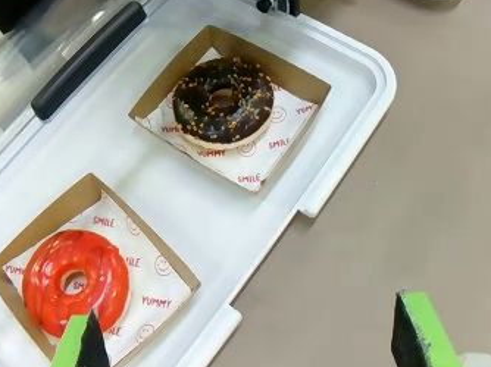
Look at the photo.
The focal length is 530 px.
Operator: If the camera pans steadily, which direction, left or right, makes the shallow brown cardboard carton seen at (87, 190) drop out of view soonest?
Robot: right
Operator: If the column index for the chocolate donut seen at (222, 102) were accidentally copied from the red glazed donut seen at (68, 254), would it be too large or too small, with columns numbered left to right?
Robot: too small
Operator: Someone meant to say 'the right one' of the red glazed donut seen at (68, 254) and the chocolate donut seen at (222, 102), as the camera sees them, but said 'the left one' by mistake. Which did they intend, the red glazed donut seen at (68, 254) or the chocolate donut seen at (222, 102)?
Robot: the chocolate donut
